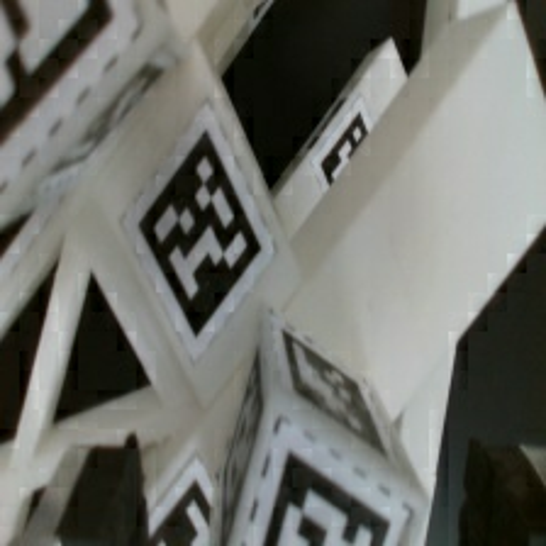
The 3D distance between the long white slab located at (435, 208) and the surface at (37, 413) comes to 4.3 inches.
A straight line from the surface at (298, 318) to the surface at (186, 452) would be 1.4 inches long.
The range from the camera to the long white slab located at (435, 208) is 3.8 inches.
The distance from the camera to the surface at (37, 413) comes out to 4.1 inches.
Taking depth into account, the surface at (327, 508) and the surface at (503, 193) are 2.6 inches apart.
